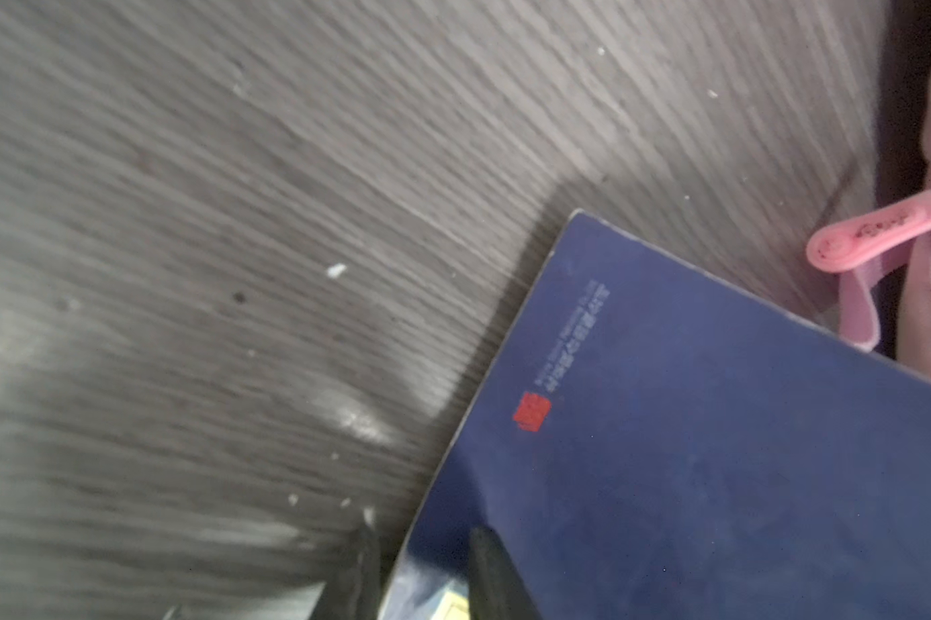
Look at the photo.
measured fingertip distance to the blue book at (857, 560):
7.3 centimeters
